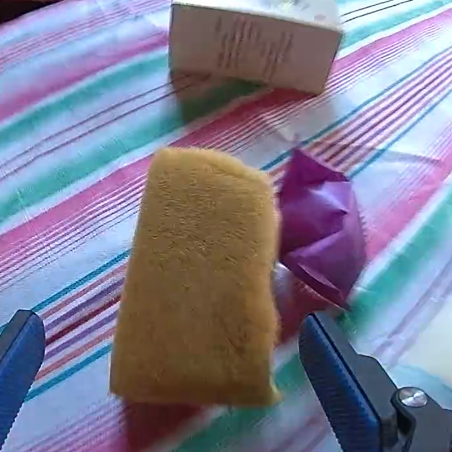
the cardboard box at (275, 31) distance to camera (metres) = 0.199
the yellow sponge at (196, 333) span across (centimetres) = 4.2
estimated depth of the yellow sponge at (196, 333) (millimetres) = 107
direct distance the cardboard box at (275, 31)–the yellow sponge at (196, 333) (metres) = 0.167
